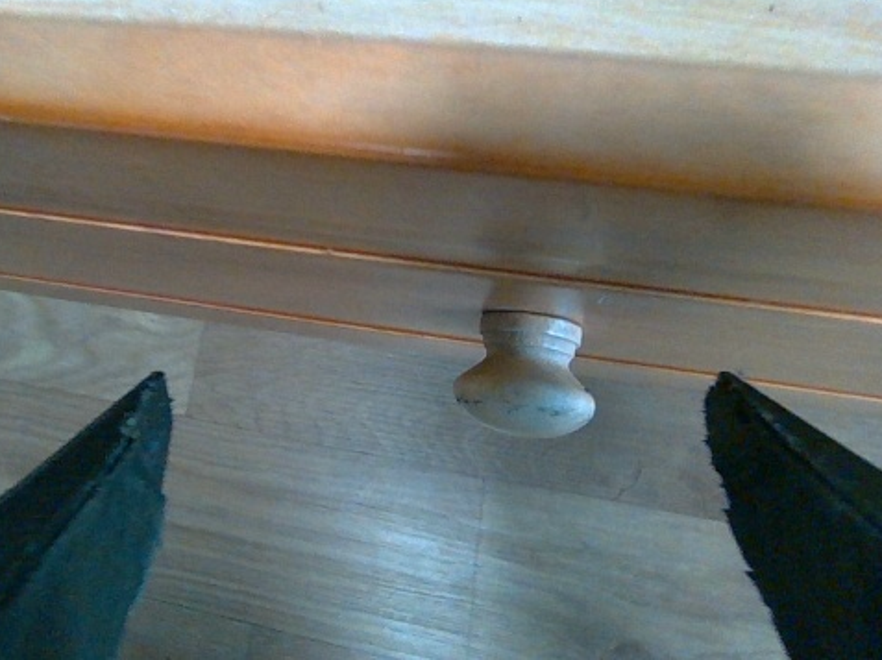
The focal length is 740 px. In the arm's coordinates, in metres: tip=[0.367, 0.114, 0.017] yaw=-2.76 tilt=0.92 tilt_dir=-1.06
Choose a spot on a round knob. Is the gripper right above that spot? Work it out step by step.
Round knob: at (526, 372)
Going straight down, the gripper lands at: (475, 491)
Error right in the image ≈ 0.015 m
Error up in the image ≈ 0.007 m
Image right, in the arm's axes = (cos(yaw), sin(yaw)) = (cos(-2.76), sin(-2.76)) = (-0.928, -0.372)
Image up, in the arm's axes = (-sin(yaw), cos(yaw)) = (0.372, -0.928)
Move = error right × image right + error up × image up = 0.015 × (-0.928, -0.372) + 0.007 × (0.372, -0.928) = (-0.011, -0.012) m
Goal = tip + move = (0.367, 0.114) + (-0.011, -0.012) = (0.356, 0.102) m
Length of the move = √((-0.011)² + (-0.012)²) = 0.016 m
Lined up (within 0.02 m)? 0.016 < 0.02, so yes
